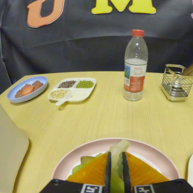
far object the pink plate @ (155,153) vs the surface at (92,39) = The surface at (92,39)
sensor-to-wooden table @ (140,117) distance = 28.7 cm
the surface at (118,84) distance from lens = 46.2 cm
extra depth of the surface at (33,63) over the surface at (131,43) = 43.7 cm
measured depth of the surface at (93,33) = 58.6 cm
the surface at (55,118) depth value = 32.1 cm
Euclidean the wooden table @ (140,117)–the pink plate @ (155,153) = 13.2 cm
